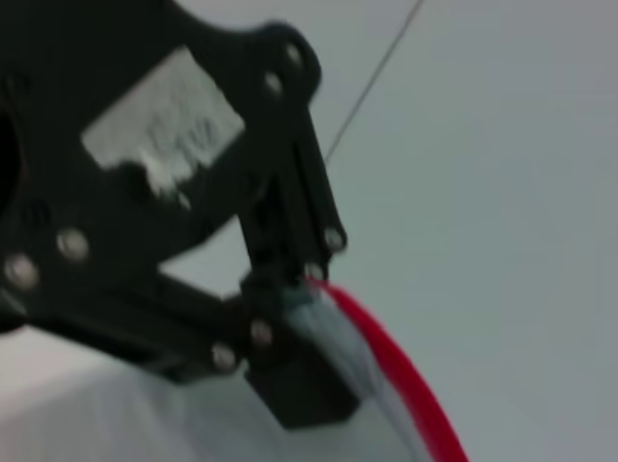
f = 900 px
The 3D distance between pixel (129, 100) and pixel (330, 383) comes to 2.3 inches.
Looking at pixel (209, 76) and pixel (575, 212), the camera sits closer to pixel (209, 76).
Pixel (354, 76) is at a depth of 22.7 inches.
